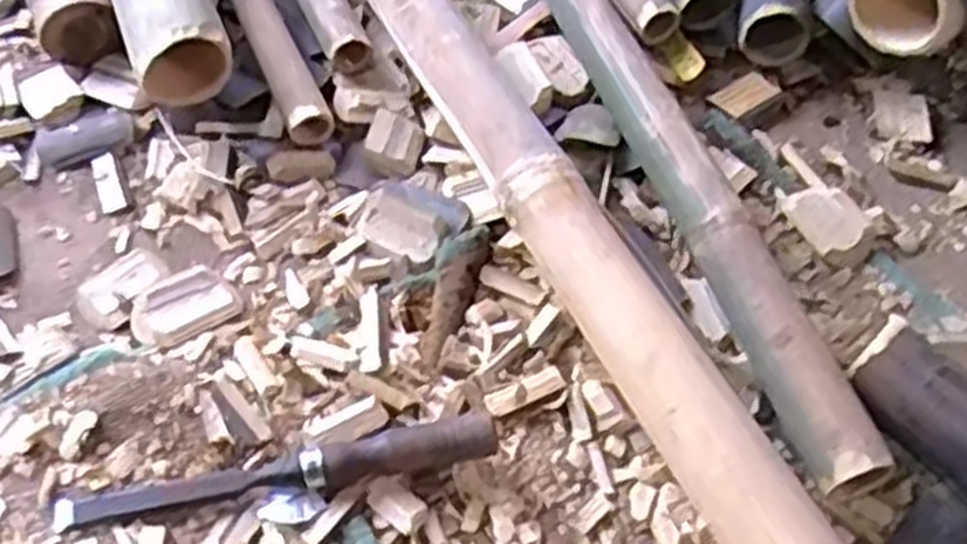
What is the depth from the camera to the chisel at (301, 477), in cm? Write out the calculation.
Opposite edges: (55, 530), (497, 436)
Physical size across the view ≈ 25.2 cm
Size in the image = √((497 - 55)² + (530 - 436)²) = 452 px
Focal length ≈ 990 px
Distance = focal length · physical size / size in the image = 990 · 25.2 / 452 = 55.2 cm
